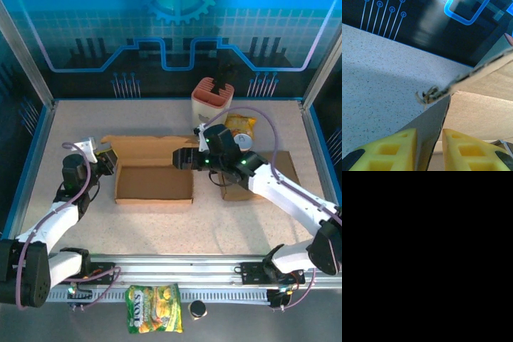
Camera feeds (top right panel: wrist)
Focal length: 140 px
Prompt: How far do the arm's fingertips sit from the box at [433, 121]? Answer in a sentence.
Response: The box at [433, 121] sits 1.1 cm from the gripper's fingertips.

